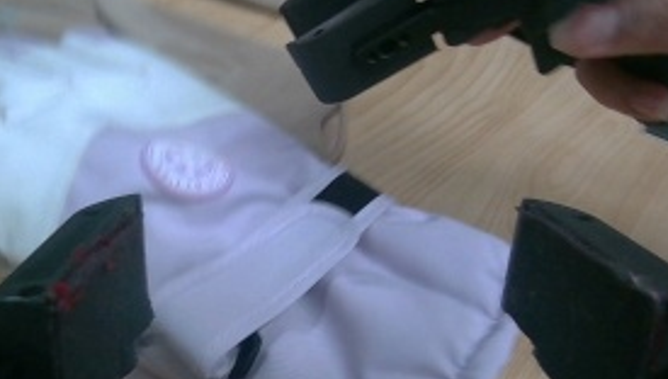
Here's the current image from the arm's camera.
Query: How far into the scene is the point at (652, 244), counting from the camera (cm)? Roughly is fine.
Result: 30 centimetres.
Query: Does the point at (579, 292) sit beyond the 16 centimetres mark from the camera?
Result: Nope.
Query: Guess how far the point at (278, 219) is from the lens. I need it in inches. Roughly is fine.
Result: 6 inches.
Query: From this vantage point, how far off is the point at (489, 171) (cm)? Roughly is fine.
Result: 31 centimetres.
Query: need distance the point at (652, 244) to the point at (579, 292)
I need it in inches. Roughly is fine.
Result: 10 inches.
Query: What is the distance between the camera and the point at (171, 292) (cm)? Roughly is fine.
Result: 13 centimetres.
